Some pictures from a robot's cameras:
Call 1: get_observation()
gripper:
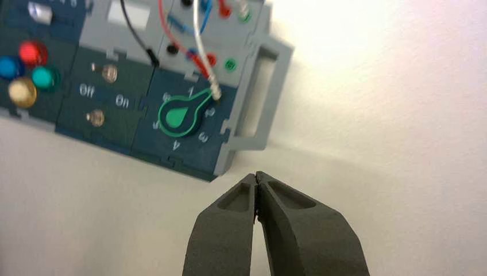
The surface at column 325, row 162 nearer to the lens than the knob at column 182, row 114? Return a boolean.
False
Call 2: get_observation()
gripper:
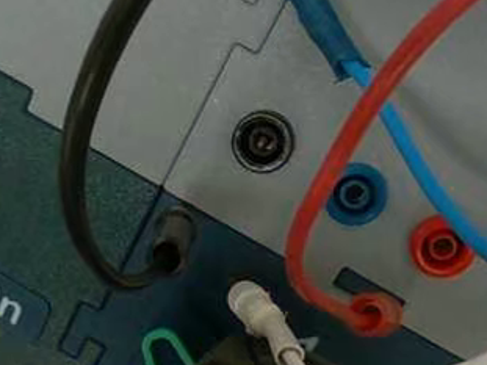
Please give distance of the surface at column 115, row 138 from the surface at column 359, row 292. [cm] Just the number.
7
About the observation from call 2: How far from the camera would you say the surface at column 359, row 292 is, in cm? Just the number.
15
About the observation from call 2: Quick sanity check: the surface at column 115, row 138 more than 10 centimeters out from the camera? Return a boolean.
True
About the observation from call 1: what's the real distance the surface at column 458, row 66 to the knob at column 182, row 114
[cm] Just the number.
37
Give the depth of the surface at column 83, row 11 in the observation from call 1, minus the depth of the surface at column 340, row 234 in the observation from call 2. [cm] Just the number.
13
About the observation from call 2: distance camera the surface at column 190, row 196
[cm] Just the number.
15
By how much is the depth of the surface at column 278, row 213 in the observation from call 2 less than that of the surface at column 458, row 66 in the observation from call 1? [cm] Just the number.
17
